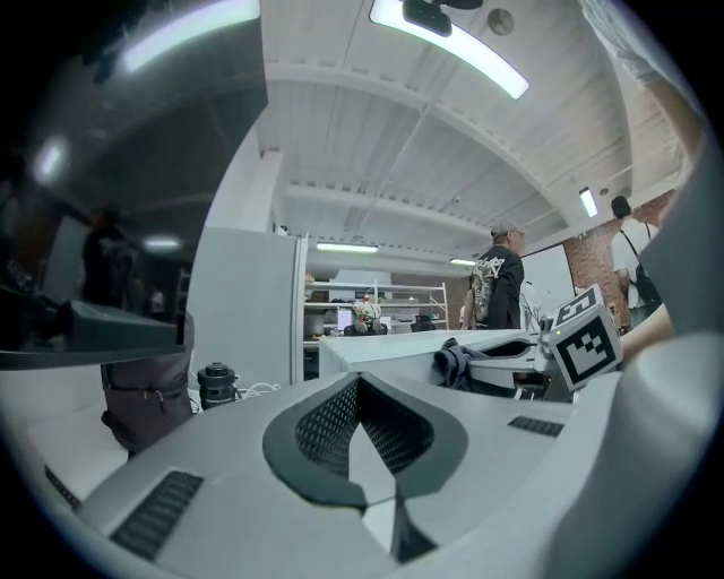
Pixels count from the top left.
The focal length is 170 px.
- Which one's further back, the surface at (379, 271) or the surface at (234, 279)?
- The surface at (379, 271).
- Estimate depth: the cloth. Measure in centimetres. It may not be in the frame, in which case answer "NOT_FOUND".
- 20.5 centimetres.
